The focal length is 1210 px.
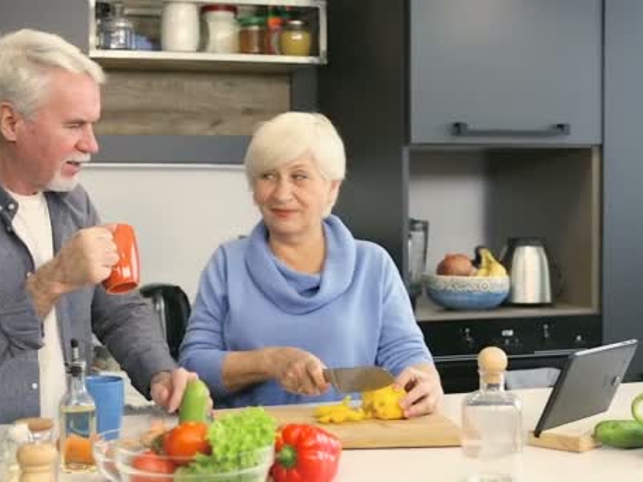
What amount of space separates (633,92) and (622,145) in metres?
0.16

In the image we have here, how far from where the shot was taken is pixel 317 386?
7.12 ft

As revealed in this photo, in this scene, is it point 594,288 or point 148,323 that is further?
point 594,288

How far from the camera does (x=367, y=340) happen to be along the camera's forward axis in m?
2.45

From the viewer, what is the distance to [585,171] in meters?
3.67

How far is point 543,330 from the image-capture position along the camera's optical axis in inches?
141

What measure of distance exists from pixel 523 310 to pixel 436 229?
49cm

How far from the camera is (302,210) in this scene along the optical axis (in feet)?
7.98

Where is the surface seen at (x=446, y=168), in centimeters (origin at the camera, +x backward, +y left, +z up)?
(-398, -41, 24)

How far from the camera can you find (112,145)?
11.6 ft

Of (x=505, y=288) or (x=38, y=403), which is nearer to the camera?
(x=38, y=403)

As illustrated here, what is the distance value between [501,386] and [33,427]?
70 cm

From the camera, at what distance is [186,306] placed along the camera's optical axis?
3.37 meters

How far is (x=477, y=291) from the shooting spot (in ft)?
11.5

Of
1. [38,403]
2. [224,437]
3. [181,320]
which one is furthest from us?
[181,320]

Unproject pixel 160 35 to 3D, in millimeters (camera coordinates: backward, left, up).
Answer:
(-3585, 481, 611)

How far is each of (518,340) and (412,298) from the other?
0.33 metres

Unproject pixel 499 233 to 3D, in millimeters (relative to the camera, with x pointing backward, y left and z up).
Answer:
(-4027, -591, 26)

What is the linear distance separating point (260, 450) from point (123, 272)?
0.64 metres

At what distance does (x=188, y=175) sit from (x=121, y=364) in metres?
1.39

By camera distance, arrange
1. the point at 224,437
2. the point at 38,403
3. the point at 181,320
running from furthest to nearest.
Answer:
the point at 181,320 → the point at 38,403 → the point at 224,437

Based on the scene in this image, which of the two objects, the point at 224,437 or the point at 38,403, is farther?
the point at 38,403

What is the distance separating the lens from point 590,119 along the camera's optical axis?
3.60 metres
